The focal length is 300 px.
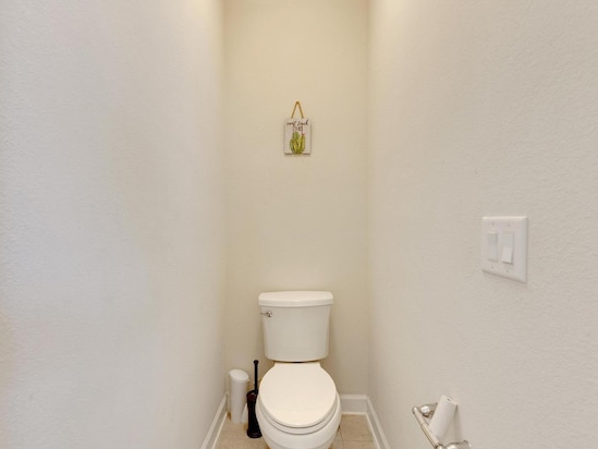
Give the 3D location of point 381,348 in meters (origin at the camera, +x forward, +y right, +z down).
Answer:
(1.50, 0.40, 0.61)

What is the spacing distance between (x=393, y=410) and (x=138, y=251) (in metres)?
1.21

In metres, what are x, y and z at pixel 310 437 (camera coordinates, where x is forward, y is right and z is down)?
(1.14, 0.04, 0.81)

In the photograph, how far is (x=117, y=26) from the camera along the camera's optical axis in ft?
2.36

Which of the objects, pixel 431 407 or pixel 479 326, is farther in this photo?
pixel 431 407

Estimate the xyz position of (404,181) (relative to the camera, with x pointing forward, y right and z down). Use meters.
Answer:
(1.18, 0.41, -0.17)

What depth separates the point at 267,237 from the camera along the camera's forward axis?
1.82 meters

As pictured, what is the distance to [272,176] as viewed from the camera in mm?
1821

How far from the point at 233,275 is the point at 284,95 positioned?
113 cm

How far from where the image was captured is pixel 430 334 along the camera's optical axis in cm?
91

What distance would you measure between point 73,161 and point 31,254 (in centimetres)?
19

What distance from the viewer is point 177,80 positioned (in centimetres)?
109

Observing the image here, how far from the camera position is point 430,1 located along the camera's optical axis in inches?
36.7

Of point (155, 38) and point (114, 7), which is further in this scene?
point (155, 38)

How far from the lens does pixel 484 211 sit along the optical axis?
0.66m

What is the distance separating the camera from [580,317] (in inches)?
16.9

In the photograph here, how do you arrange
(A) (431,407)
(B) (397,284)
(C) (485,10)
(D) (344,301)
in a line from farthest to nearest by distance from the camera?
(D) (344,301) → (B) (397,284) → (A) (431,407) → (C) (485,10)

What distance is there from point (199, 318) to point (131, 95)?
36.6 inches

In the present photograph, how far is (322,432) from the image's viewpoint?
1.16m

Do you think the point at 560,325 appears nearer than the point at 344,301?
Yes

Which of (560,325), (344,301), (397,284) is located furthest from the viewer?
(344,301)

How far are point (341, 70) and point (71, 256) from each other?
175 centimetres

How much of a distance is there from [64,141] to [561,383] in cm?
92
